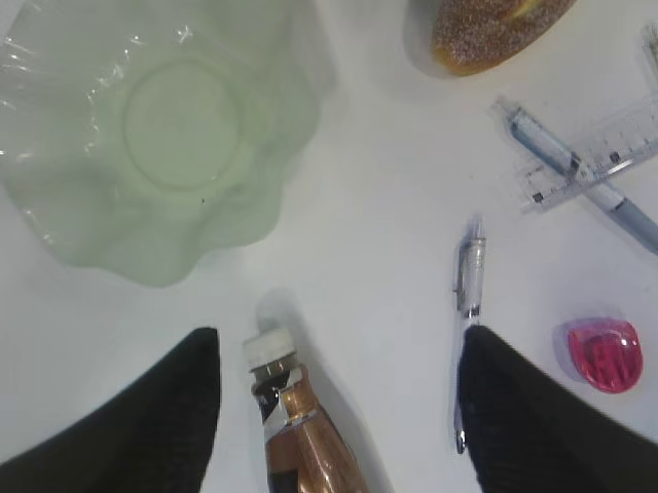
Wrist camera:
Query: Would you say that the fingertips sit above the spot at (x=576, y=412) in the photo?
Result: Yes
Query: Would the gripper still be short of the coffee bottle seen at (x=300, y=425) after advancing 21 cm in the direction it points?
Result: No
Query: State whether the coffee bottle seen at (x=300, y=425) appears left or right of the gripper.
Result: Left
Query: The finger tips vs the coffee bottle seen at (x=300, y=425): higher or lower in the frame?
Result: Higher
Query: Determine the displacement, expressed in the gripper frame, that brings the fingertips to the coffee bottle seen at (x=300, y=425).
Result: Left 2.1 cm; down 15.0 cm; forward 14.5 cm
